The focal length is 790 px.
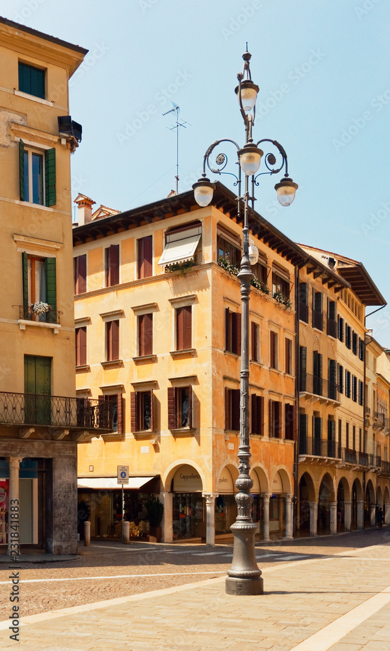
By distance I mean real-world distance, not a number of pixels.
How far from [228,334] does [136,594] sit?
61.9 ft

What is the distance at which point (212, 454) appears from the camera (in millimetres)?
29859

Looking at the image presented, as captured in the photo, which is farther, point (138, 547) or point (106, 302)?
point (106, 302)

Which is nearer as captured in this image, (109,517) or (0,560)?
(0,560)

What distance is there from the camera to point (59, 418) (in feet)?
76.9

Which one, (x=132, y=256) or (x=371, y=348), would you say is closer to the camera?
(x=132, y=256)

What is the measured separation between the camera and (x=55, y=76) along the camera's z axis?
25.2 metres

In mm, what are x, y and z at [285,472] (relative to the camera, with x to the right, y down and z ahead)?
(4250, 6870, 36812)

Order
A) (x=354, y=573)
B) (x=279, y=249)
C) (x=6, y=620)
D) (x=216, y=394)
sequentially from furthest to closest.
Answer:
1. (x=279, y=249)
2. (x=216, y=394)
3. (x=354, y=573)
4. (x=6, y=620)

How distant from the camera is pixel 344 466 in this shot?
46781 mm

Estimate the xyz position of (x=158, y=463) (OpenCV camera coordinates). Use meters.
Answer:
(-1.47, 5.53, 31.44)

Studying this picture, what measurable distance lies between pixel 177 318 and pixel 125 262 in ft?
12.8

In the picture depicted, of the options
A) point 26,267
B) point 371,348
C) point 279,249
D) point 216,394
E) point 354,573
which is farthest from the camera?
point 371,348

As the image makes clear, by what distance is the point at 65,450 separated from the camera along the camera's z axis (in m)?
23.6

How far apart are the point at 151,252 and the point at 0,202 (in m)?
10.5

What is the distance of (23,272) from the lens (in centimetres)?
2341

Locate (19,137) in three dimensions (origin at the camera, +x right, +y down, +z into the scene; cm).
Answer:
(-533, -573, 2391)

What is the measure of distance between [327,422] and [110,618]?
33.8 m

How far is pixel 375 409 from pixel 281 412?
25.8 m

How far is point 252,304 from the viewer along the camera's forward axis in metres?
34.0

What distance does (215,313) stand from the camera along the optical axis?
30703mm

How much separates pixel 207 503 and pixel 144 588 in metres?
15.3

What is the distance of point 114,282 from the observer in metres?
34.3
